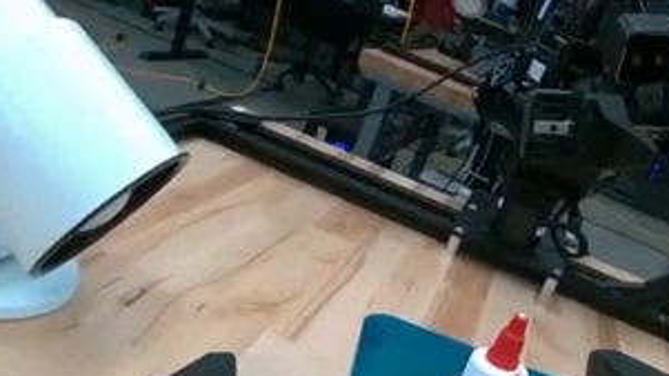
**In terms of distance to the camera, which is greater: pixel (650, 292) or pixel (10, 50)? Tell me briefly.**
Pixel (650, 292) is the more distant one.

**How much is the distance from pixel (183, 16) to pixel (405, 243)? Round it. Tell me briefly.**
I get 368 cm.

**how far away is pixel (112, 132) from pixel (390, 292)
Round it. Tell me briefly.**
Roughly 31 cm.

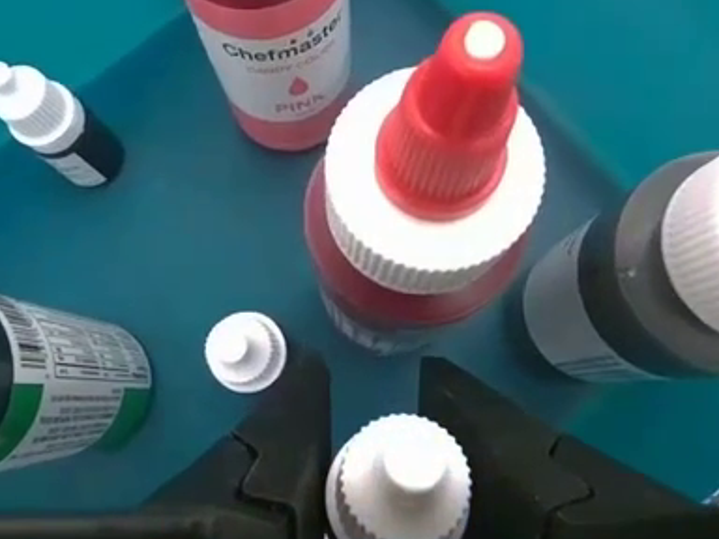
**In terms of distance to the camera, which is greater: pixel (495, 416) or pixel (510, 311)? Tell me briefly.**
Pixel (510, 311) is the more distant one.

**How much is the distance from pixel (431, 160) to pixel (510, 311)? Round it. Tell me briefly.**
I get 11 cm.

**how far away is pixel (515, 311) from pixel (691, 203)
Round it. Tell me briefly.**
Roughly 9 cm.

